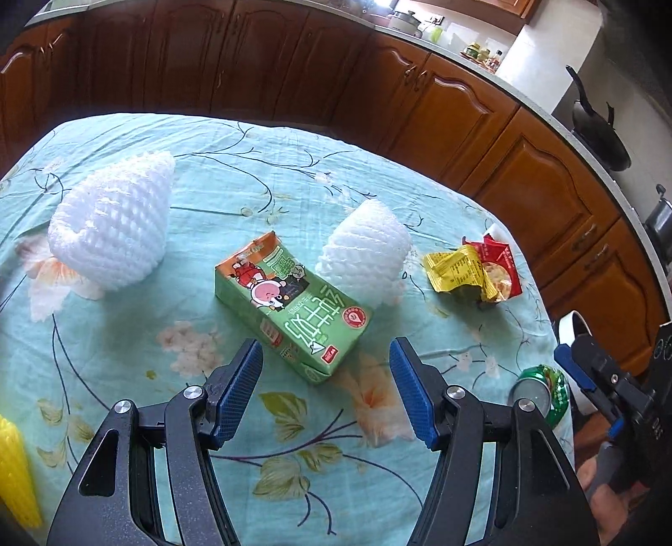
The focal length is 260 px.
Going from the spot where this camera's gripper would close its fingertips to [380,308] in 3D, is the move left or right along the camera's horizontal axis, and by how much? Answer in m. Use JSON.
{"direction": "right", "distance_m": 0.043}

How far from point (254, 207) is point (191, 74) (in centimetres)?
115.5

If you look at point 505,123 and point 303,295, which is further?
point 505,123

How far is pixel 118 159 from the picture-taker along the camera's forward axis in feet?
0.599

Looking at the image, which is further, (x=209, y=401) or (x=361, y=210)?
(x=361, y=210)

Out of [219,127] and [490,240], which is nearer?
[490,240]

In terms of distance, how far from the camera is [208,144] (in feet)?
0.782

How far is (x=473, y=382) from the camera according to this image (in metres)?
0.183

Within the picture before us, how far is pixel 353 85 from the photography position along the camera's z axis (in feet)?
3.648

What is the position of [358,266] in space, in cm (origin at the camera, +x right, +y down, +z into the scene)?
(1.9, -0.5, 14.1)

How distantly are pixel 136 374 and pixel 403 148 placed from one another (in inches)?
44.89

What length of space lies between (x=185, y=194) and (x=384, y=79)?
1.200 m

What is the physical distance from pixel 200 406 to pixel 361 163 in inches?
12.82

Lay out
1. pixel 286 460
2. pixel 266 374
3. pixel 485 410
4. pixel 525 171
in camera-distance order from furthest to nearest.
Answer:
pixel 525 171, pixel 266 374, pixel 286 460, pixel 485 410

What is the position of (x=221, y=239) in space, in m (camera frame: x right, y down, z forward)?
(-0.074, -0.027, 0.178)

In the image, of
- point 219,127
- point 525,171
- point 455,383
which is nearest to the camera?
point 455,383

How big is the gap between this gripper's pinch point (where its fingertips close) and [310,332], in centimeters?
0.9

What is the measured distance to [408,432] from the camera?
0.467 feet

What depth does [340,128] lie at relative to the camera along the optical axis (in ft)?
4.237

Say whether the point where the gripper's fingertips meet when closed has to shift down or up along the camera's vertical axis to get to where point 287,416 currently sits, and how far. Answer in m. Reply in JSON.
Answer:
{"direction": "down", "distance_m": 0.042}

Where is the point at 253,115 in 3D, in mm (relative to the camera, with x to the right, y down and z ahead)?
(-361, -833, 1130)

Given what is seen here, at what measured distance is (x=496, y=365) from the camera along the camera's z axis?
0.203 meters

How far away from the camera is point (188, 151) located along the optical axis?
0.221 meters

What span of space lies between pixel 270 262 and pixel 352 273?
4.8cm

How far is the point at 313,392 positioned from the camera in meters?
0.141

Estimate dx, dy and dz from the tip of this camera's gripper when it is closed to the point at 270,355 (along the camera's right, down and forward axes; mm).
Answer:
(-31, 12, 14)

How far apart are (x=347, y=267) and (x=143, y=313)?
0.410 feet
